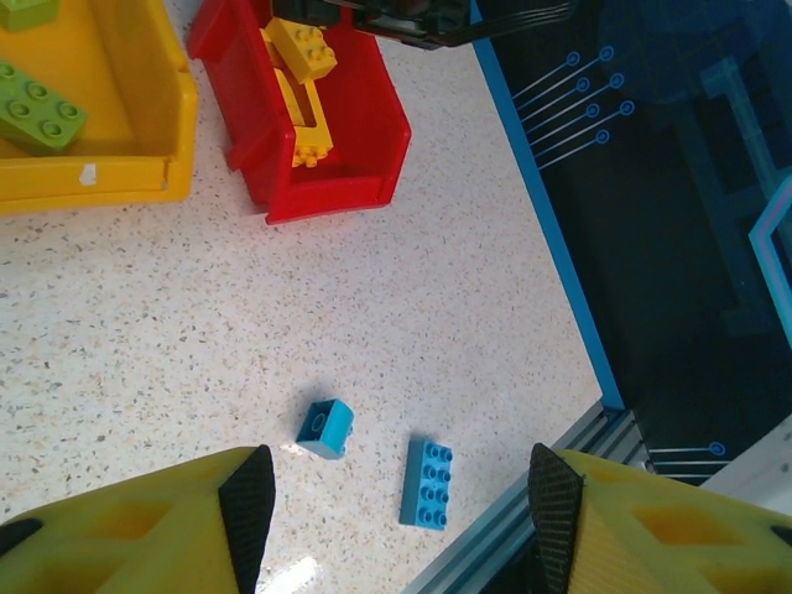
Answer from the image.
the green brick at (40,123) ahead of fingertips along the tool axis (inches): 8.0
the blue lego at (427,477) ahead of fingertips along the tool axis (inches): 8.0
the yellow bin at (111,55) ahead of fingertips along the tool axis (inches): 10.7
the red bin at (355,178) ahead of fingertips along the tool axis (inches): 12.1
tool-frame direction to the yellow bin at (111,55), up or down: up
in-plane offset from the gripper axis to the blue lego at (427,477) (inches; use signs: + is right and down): (0.8, 8.7)
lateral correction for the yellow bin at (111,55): left
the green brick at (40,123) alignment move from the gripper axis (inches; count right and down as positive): (-7.9, -1.5)
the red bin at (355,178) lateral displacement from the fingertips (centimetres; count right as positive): -3.8
